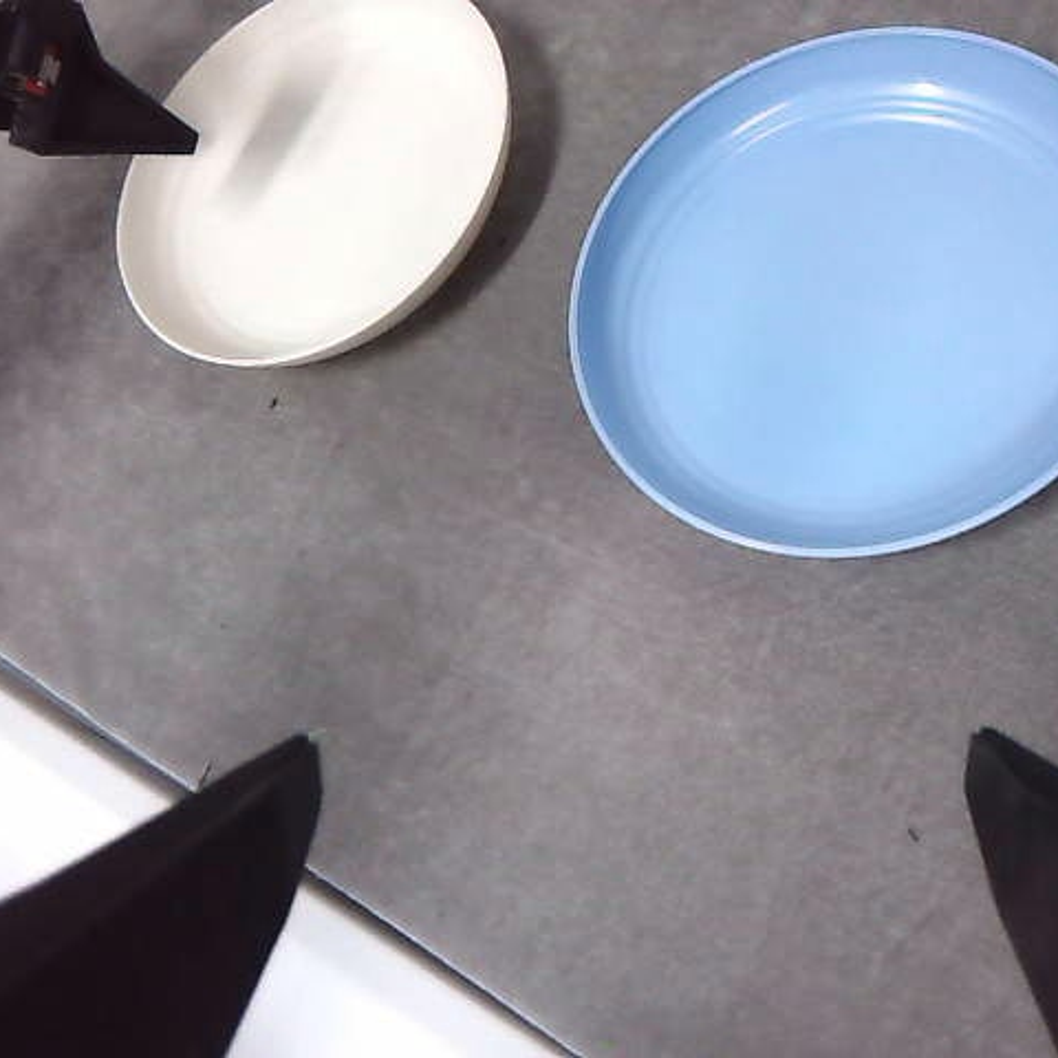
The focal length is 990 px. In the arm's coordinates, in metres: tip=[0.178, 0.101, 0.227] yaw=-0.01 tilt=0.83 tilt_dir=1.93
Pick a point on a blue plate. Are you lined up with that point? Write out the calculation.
Blue plate: at (871, 285)
Spot straight below the gripper: (886, 866)
Offset right in the image ≈ 0.013 m
Offset up in the image ≈ 0.198 m
Image right, in the arm's axes = (cos(yaw), sin(yaw)) = (cos(-0.01), sin(-0.01)) = (1.000, -0.010)
Image up, in the arm's axes = (-sin(yaw), cos(yaw)) = (0.010, 1.000)
Move = offset right × image right + offset up × image up = 0.013 × (1.000, -0.010) + 0.198 × (0.010, 1.000) = (0.015, 0.198) m
Target = tip + move = (0.178, 0.101) + (0.015, 0.198) = (0.193, 0.299) m
Length of the move = √(0.015² + 0.198²) = 0.199 m
Lined up (within 0.02 m)? 0.199 ≥ 0.02, so no
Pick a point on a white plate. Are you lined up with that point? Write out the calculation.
White plate: at (318, 177)
Spot straight below the gripper: (886, 866)
Offset right in the image ≈ -0.230 m
Offset up in the image ≈ 0.304 m
Image right, in the arm's axes = (cos(yaw), sin(yaw)) = (cos(-0.01), sin(-0.01)) = (1.000, -0.010)
Image up, in the arm's axes = (-sin(yaw), cos(yaw)) = (0.010, 1.000)
Move = offset right × image right + offset up × image up = -0.230 × (1.000, -0.010) + 0.304 × (0.010, 1.000) = (-0.227, 0.306) m
Target = tip + move = (0.178, 0.101) + (-0.227, 0.306) = (-0.049, 0.407) m
Length of the move = √((-0.227)² + 0.306²) = 0.381 m
Lined up (within 0.02 m)? 0.381 ≥ 0.02, so no
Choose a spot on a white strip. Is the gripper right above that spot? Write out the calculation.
White strip: at (18, 803)
Spot straight below the gripper: (886, 866)
Offset right in the image ≈ -0.345 m
Offset up in the image ≈ 0.027 m
Image right, in the arm's axes = (cos(yaw), sin(yaw)) = (cos(-0.01), sin(-0.01)) = (1.000, -0.010)
Image up, in the arm's axes = (-sin(yaw), cos(yaw)) = (0.010, 1.000)
Move = offset right × image right + offset up × image up = -0.345 × (1.000, -0.010) + 0.027 × (0.010, 1.000) = (-0.345, 0.030) m
Target = tip + move = (0.178, 0.101) + (-0.345, 0.030) = (-0.167, 0.131) m
Length of the move = √((-0.345)² + 0.030²) = 0.346 m
Lined up (within 0.02 m)? 0.346 ≥ 0.02, so no
